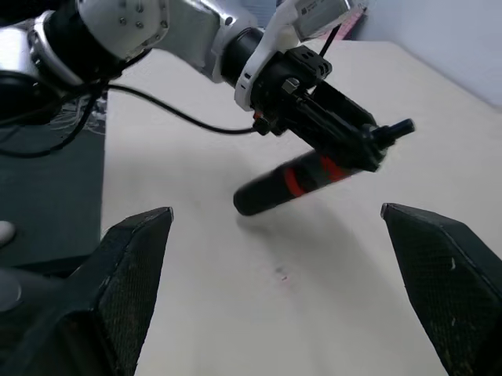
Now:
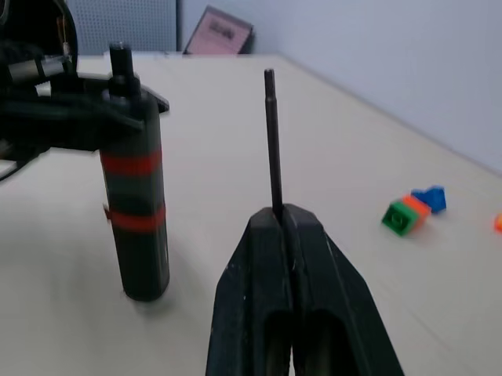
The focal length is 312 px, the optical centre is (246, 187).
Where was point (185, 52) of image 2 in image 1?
hidden
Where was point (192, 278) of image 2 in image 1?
[326, 263]
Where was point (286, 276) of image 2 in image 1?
on the gripper
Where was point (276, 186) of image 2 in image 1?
on the gripper
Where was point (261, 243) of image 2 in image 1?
on the gripper
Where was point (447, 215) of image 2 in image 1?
out of view
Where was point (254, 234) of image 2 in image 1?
on the gripper
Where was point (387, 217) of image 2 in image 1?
out of view
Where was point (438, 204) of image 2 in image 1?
out of view
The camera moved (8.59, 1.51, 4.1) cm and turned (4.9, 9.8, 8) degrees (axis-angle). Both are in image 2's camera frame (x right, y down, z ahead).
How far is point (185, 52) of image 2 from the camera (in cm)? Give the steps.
Match in image 1: hidden, so can't triangulate
Estimated depth ≈ 113.6 cm
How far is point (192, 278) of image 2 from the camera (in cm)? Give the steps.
Match in image 1: (326, 263)
Lens distortion: small
Without the rotation = (326, 263) rotated by (-4.9, -9.8, -8) degrees = (284, 281)
Shift in x = 284 − 192 = 92 px
Pixels from centre = 284 − 246 = 38 px
Depth = (focal length × move right − pixels from centre × move ahead) / shift = (312 × 8.59 − 38 × 4.1) / 92 = (2680.08 − 155.8) / 92 = 2524.28 / 92 = 27.4 cm
